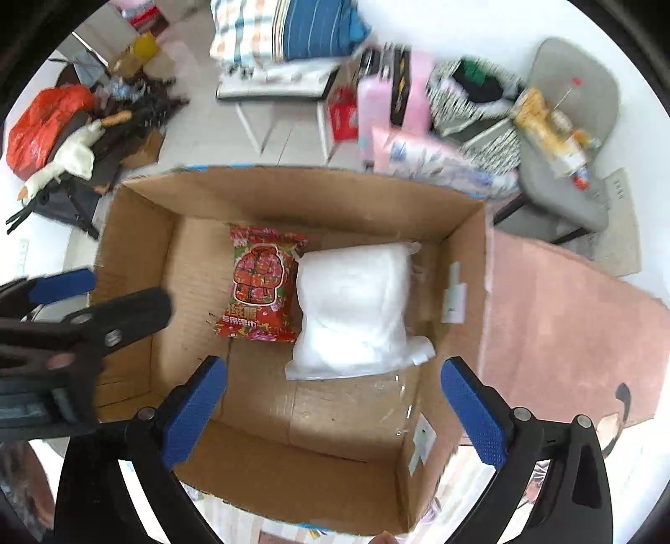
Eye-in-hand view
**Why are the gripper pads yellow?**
They're blue, not yellow.

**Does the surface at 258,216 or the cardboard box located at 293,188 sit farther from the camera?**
The surface at 258,216

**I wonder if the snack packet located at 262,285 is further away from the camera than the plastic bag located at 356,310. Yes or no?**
Yes

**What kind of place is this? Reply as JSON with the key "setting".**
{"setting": "cluttered indoor room"}

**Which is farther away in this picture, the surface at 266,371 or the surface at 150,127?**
The surface at 150,127

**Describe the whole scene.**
An open cardboard box holds a red snack packet and a white item wrapped in clear plastic. Black gripper jaws with blue pads reach in from the left and the lower right. Around the box is a cluttered room with a grey chair, a pink suitcase, and piles of bags and clothes.

